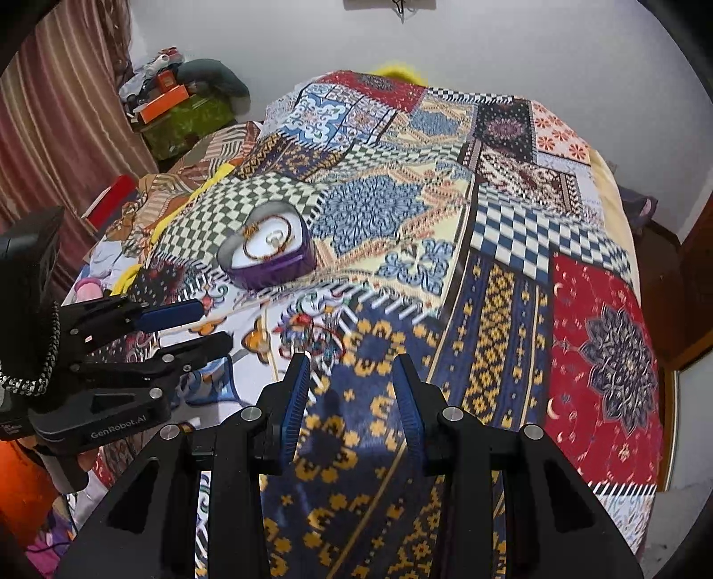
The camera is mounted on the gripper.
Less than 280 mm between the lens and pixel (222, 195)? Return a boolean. false
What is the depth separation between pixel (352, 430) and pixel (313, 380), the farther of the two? roughly 26 mm
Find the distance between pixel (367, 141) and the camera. roughly 453 mm
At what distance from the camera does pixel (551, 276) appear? roughly 197 mm
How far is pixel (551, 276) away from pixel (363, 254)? roughly 175 mm
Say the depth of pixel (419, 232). roughly 229 mm
